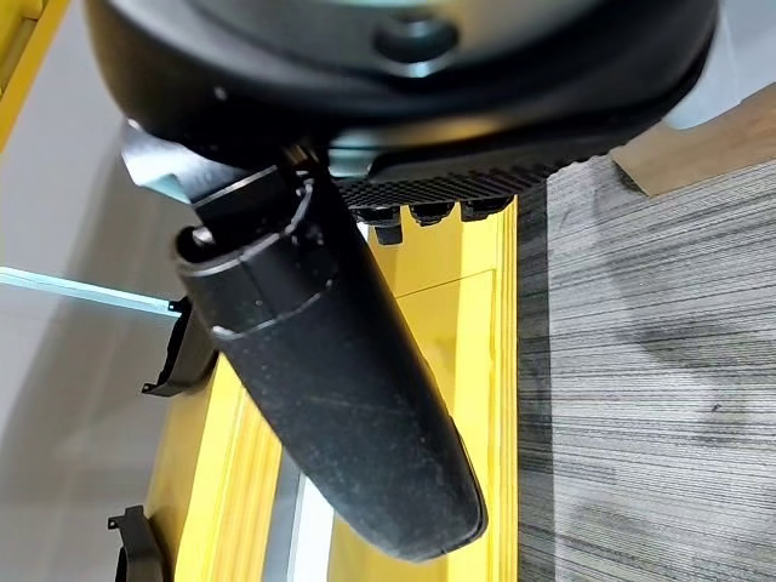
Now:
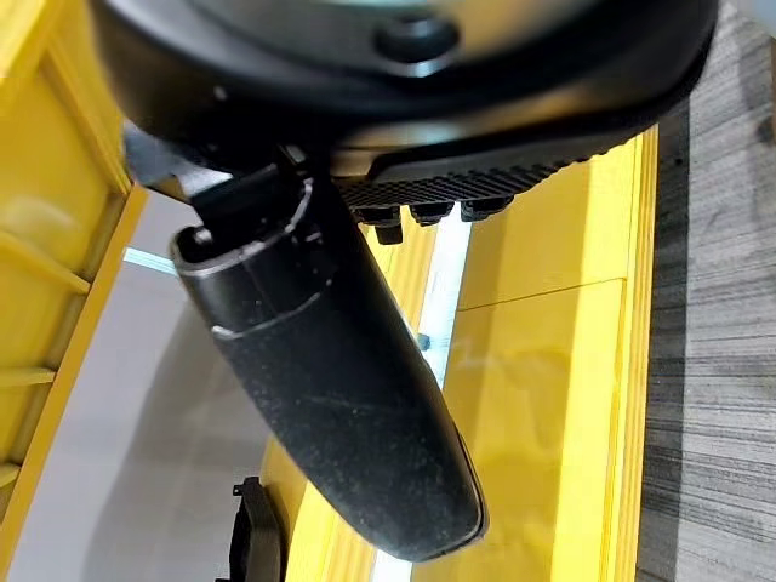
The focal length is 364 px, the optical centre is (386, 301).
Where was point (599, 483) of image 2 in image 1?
[483, 453]
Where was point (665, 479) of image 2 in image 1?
[539, 442]
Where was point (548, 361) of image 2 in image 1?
[439, 349]
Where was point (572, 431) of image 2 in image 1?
[460, 410]
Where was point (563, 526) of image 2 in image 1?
hidden
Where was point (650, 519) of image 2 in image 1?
[530, 479]
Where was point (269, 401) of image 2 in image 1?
on the gripper
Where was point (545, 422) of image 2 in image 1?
hidden
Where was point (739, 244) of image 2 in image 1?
[585, 236]
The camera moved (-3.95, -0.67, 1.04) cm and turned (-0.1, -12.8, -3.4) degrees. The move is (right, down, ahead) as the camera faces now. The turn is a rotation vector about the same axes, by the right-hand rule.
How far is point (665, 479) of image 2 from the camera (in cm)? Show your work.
Same point in image 1: (539, 442)
Lens distortion: small
Corrected for the turn = (539, 442) rotated by (0.1, 12.8, 3.4) degrees = (636, 472)
Shift in x = 636 - 665 = -29 px
Pixels from centre = 636 - 386 = 250 px
Depth = (focal length · move right - pixels from centre · move ahead) / shift = (364 · (-3.95) - 250 · 1.04) / (-29) = (-1437.8 - 260) / (-29) = -1697.8 / (-29) = 58.5 cm
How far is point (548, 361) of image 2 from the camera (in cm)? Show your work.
Same point in image 1: (439, 349)
Lens distortion: small
Corrected for the turn = (439, 349) rotated by (0.1, 12.8, 3.4) degrees = (523, 357)
Shift in x = 523 - 548 = -25 px
Pixels from centre = 523 - 386 = 137 px
Depth = (focal length · move right - pixels from centre · move ahead) / shift = (364 · (-3.95) - 137 · 1.04) / (-25) = (-1437.8 - 142.48) / (-25) = -1580.28 / (-25) = 63.2 cm
